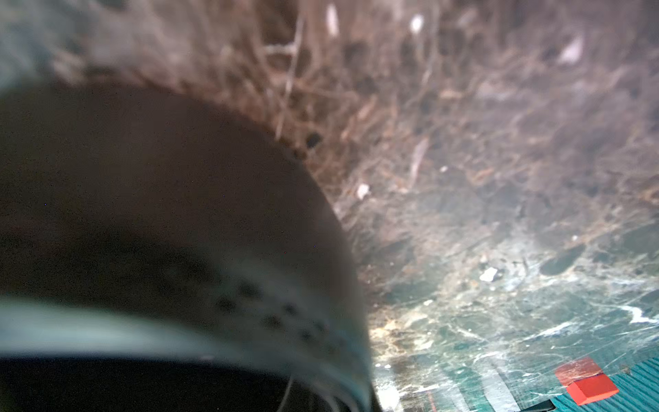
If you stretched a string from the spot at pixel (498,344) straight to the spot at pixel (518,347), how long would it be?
21 mm
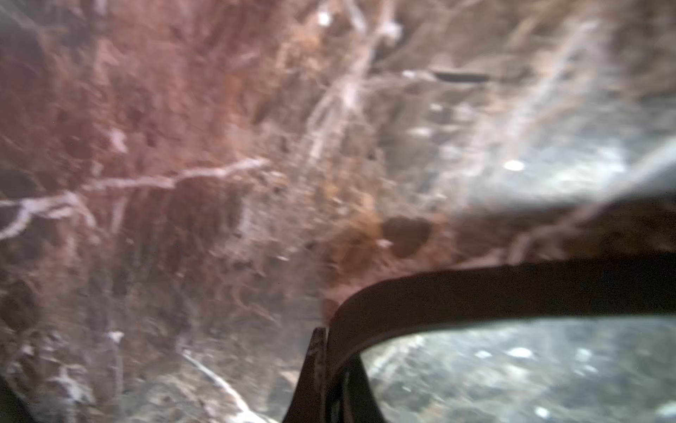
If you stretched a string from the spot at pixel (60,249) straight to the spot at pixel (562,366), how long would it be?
226 mm
